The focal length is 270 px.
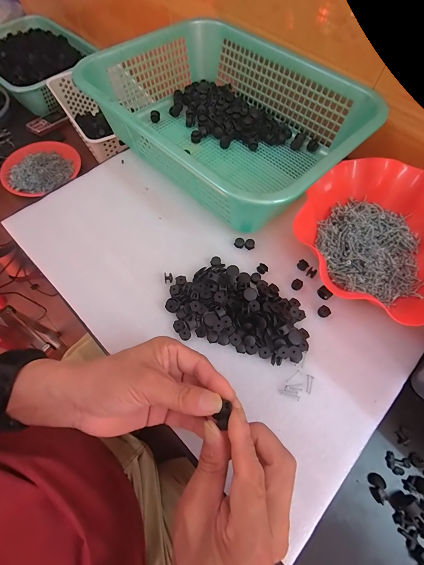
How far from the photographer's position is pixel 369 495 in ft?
0.87

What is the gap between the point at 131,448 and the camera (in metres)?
0.39

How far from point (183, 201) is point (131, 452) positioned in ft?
1.21

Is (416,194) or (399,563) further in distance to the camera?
(416,194)

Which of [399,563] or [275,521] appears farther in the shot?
[399,563]

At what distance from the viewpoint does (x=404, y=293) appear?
334 millimetres

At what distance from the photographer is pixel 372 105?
369 mm

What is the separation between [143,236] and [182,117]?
25.2cm

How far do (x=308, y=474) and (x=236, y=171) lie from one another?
0.42 m

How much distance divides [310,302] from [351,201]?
0.551 feet

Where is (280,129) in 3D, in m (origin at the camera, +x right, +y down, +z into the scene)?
(0.119, -0.267, 0.471)

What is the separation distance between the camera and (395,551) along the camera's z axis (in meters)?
0.25

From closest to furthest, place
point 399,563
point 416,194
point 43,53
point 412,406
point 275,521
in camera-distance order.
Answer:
point 275,521
point 399,563
point 412,406
point 416,194
point 43,53

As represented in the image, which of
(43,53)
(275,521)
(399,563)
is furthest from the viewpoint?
(43,53)

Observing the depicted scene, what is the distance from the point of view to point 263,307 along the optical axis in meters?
0.32

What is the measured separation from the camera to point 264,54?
452mm

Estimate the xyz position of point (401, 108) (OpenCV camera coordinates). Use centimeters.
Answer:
(26.7, -24.6, 38.1)

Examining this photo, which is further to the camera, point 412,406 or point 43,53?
point 43,53

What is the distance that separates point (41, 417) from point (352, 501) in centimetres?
29.9

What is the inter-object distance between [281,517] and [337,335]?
202 millimetres

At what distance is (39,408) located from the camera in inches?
8.94

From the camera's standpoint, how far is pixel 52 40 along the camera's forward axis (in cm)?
87.1

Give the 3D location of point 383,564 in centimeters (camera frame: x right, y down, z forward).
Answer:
(15.4, 25.3, 24.2)
